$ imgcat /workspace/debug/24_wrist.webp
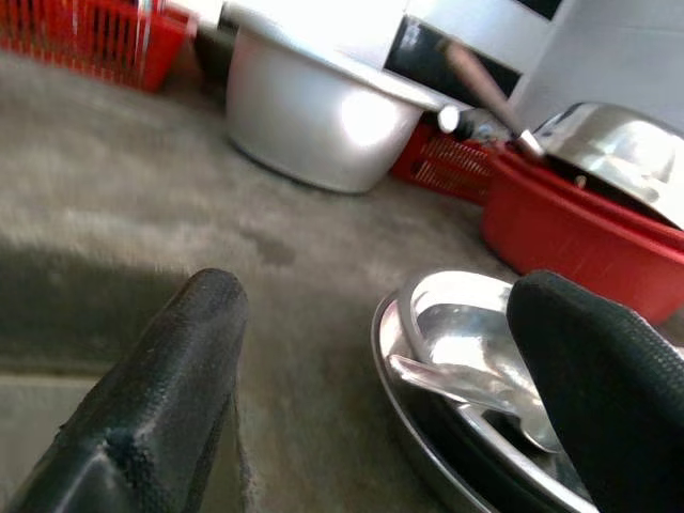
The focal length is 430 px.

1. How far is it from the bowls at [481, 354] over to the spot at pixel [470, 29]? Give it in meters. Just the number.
0.712
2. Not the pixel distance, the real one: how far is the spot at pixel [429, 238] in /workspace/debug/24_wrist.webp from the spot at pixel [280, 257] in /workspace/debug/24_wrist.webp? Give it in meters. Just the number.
0.199
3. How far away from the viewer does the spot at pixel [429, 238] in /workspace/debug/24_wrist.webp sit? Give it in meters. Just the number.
0.443
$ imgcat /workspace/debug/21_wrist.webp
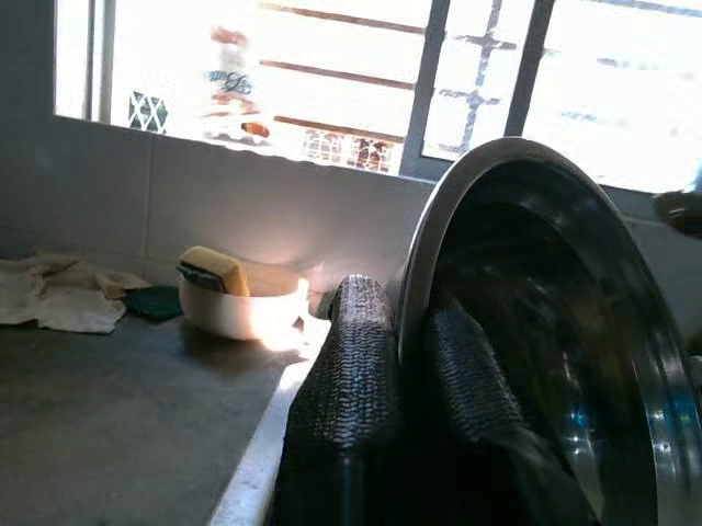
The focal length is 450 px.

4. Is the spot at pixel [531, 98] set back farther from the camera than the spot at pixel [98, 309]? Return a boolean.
true
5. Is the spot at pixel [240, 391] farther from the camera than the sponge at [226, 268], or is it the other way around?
sponge at [226, 268]
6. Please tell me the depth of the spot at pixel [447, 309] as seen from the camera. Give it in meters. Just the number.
0.082
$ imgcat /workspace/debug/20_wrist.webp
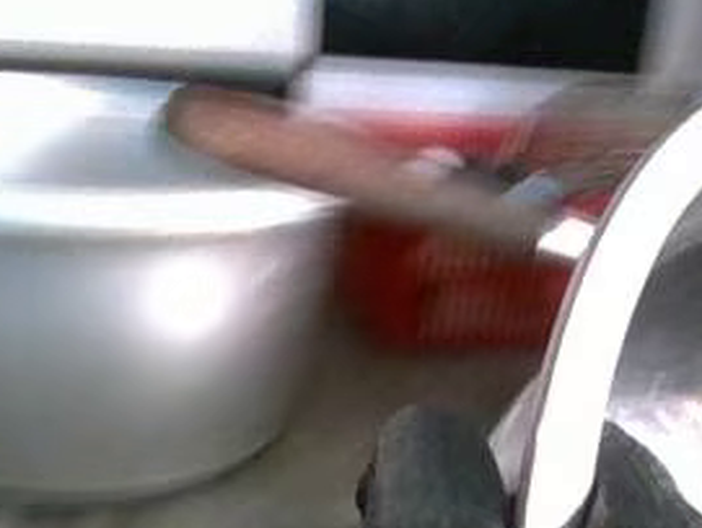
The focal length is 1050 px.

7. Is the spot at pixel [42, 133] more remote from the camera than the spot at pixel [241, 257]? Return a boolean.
true
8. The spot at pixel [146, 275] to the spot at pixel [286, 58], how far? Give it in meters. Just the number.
0.420
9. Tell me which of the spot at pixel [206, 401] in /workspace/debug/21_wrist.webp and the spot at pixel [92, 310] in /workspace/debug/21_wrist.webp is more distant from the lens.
spot at pixel [92, 310] in /workspace/debug/21_wrist.webp
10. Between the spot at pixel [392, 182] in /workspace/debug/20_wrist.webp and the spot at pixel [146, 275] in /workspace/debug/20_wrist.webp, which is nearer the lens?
spot at pixel [392, 182] in /workspace/debug/20_wrist.webp
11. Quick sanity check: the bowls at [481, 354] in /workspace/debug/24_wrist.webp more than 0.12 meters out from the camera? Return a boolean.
true
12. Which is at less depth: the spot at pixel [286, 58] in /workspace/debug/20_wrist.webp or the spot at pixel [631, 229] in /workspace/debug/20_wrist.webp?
spot at pixel [631, 229] in /workspace/debug/20_wrist.webp
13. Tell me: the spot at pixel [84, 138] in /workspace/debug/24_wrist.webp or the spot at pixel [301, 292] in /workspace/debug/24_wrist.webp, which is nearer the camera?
spot at pixel [301, 292] in /workspace/debug/24_wrist.webp
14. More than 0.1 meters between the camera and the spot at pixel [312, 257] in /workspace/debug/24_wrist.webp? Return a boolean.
true
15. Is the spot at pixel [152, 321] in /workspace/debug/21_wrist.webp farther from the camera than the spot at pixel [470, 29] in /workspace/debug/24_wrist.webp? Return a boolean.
false
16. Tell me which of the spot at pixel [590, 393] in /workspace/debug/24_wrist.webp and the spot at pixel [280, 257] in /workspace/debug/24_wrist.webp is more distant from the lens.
spot at pixel [280, 257] in /workspace/debug/24_wrist.webp
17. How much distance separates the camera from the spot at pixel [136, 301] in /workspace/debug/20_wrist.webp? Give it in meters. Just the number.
0.345
